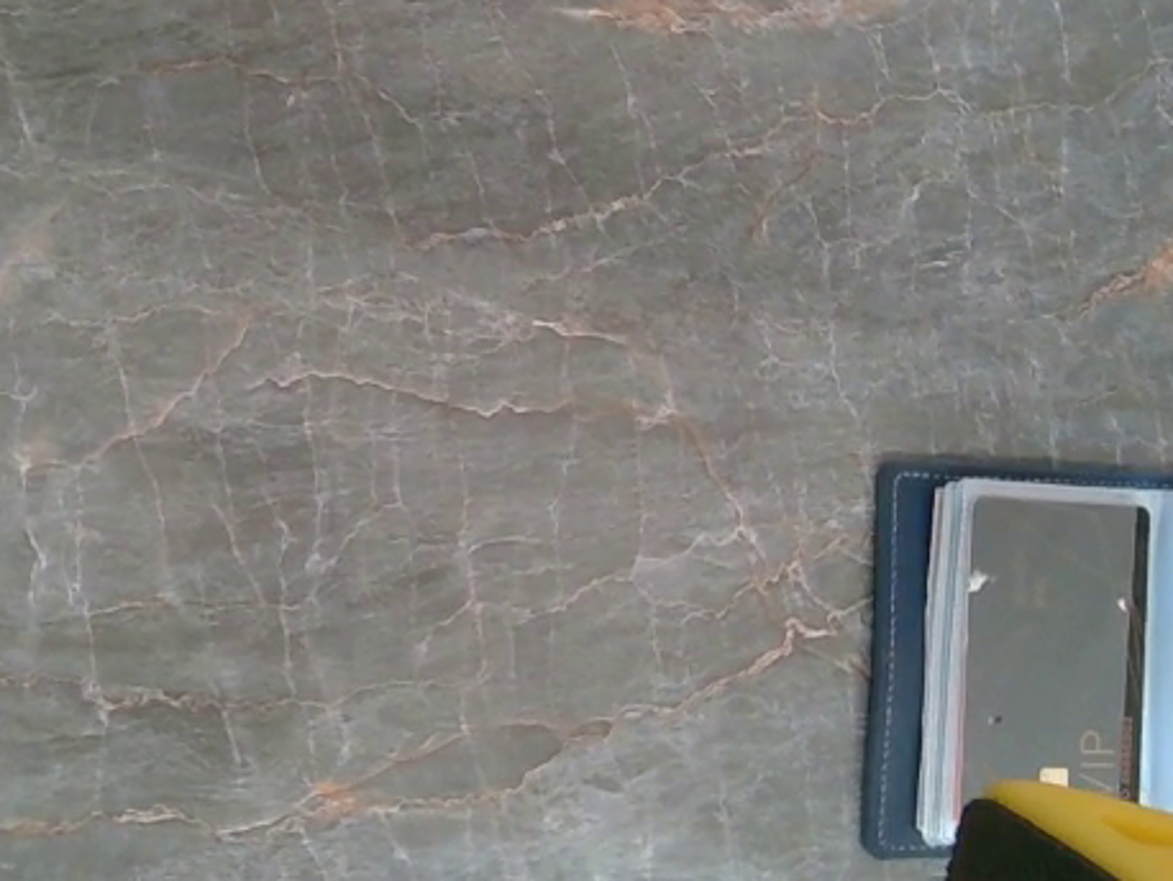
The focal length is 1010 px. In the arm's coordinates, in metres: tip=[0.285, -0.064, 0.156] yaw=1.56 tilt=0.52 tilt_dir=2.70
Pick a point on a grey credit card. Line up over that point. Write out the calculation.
Grey credit card: at (1056, 580)
Going straight down, the gripper lands at: (325, 612)
Error right in the image ≈ 0.190 m
Error up in the image ≈ 0.001 m
Image right, in the arm's axes = (cos(yaw), sin(yaw)) = (cos(1.56), sin(1.56)) = (0.011, 1.000)
Image up, in the arm's axes = (-sin(yaw), cos(yaw)) = (-1.000, 0.011)
Move = error right · image right + error up · image up = 0.190 · (0.011, 1.000) + 0.001 · (-1.000, 0.011) = (0.001, 0.190) m
New position = tip + move = (0.285, -0.064) + (0.001, 0.190) = (0.286, 0.126) m
Distance to move = √(0.001² + 0.190²) = 0.190 m
Lined up to begin with (within 0.02 m)? 0.190 ≥ 0.02, so no
